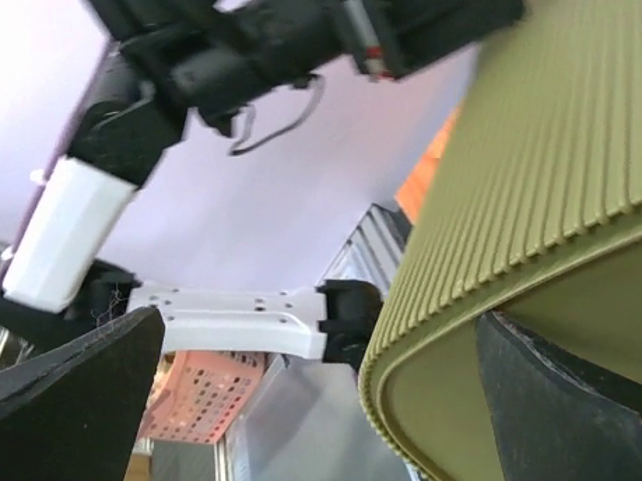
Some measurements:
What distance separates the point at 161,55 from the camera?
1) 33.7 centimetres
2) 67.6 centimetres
1
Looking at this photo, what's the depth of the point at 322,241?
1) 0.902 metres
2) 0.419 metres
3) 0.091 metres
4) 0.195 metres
1
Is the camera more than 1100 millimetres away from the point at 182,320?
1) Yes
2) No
2
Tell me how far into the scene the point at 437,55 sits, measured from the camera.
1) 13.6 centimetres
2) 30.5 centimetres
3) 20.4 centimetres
2
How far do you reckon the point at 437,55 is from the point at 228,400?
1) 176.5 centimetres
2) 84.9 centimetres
2
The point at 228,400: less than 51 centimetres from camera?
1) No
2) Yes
1
